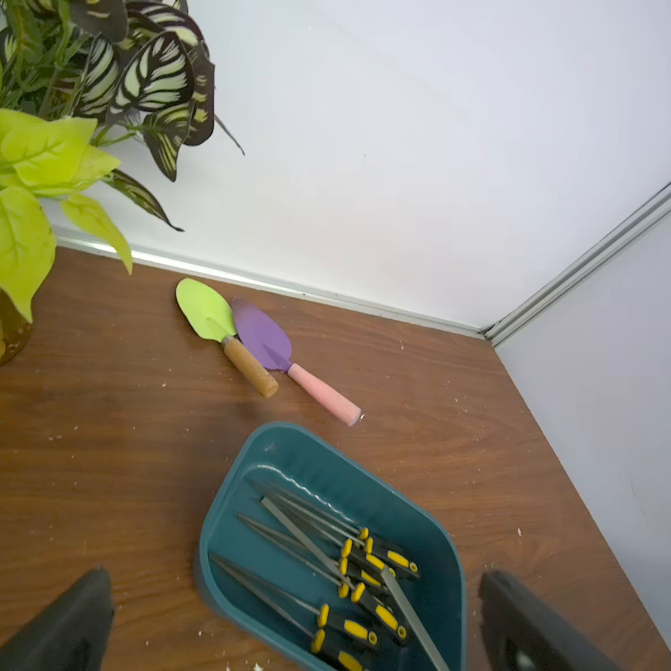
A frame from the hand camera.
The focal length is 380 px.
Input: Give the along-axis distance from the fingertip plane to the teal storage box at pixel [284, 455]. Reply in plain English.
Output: Projected onto the approach axis, the distance from the fingertips to the teal storage box comes to 24.3 cm.
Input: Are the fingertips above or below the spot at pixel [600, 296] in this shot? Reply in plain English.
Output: In the shot, the fingertips are below the spot at pixel [600, 296].
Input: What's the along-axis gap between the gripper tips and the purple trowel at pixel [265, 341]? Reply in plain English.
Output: The fingertips would draw level with the purple trowel after a forward move of 39.5 cm.
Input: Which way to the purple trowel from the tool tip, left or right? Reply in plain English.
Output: For alignment with the purple trowel, the direction of travel is left.
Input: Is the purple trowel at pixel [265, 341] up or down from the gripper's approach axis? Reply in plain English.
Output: For pointing at the purple trowel at pixel [265, 341], the required vertical shift in the tool frame is down.
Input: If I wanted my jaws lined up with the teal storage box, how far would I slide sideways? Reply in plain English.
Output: Lining my fingers up with the teal storage box takes a sideways move of 0.6 cm left.
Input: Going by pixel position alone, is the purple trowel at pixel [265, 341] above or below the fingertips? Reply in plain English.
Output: The purple trowel at pixel [265, 341] appears above the fingertips in the photo.
